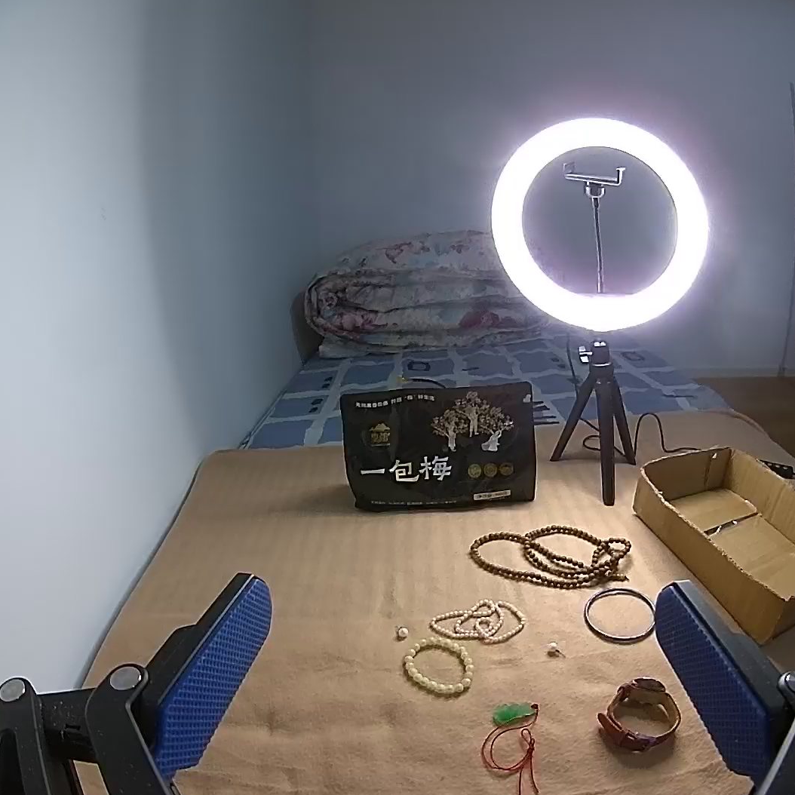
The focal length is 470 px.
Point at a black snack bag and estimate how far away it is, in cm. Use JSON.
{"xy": [416, 447], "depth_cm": 57.6}
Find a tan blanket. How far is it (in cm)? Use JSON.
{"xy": [341, 788], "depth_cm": 26.7}
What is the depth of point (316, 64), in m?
1.261
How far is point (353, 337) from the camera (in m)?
1.280
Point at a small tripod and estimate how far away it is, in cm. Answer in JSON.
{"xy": [600, 379], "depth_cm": 57.8}
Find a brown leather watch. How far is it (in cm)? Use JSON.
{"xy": [646, 692], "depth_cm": 31.2}
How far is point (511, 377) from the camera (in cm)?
108.0
